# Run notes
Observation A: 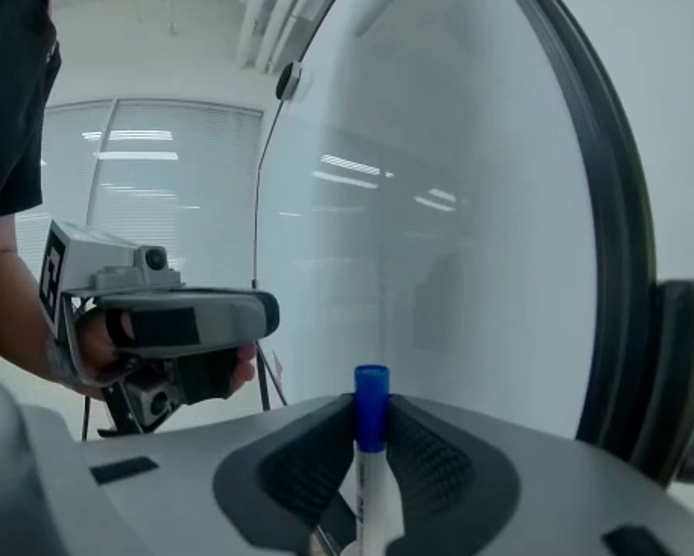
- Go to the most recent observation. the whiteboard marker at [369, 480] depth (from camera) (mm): 104
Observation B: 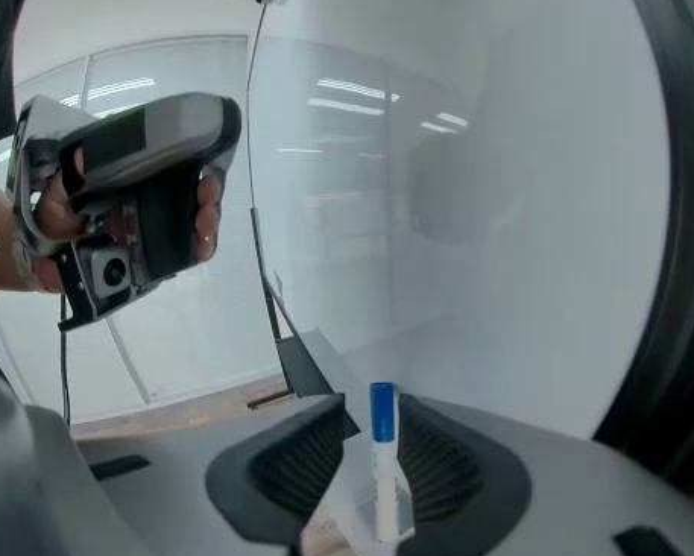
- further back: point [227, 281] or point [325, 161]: point [227, 281]
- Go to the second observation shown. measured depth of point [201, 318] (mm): 1150
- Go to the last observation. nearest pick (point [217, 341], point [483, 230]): point [483, 230]
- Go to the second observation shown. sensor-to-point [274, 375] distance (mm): 1362
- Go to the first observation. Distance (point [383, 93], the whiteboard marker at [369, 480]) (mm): 279
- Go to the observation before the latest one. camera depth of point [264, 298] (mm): 118
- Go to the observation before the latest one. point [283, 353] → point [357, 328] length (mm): 395
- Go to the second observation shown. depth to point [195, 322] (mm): 1145
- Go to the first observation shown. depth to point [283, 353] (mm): 543
